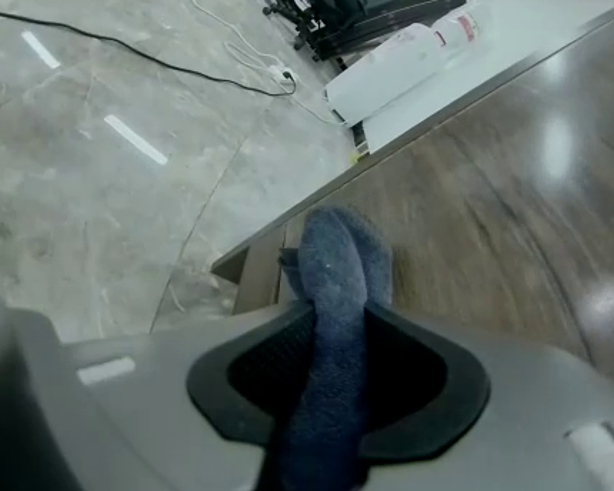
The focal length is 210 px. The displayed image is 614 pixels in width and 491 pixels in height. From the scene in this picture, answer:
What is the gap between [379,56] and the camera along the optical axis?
0.928m

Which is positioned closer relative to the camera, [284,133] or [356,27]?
[284,133]

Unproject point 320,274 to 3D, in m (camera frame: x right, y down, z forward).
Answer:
(0.006, 0.014, 0.103)

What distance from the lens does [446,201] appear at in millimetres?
106

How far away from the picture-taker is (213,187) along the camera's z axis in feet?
1.366

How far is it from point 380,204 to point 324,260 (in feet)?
0.232

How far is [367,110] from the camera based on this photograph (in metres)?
1.195

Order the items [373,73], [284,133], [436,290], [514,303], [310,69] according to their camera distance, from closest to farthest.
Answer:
1. [514,303]
2. [436,290]
3. [284,133]
4. [373,73]
5. [310,69]

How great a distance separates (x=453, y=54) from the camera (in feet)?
2.616

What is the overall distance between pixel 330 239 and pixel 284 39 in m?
1.772

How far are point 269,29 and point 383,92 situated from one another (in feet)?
2.910

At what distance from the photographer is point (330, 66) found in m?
1.871

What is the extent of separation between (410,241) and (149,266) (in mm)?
341

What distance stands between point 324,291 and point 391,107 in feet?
4.829

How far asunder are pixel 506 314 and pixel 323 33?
2367 millimetres

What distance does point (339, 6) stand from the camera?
1.086 m

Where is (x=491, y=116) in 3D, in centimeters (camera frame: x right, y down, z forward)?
(12.5, -8.3, 9.4)

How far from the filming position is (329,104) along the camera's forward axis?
118.1 cm

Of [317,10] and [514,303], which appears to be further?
[317,10]

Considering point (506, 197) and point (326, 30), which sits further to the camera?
point (326, 30)

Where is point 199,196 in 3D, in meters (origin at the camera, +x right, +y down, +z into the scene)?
(-0.207, -0.086, 0.387)

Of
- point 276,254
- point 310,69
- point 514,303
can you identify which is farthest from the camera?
point 310,69

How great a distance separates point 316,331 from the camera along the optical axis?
10.2 cm
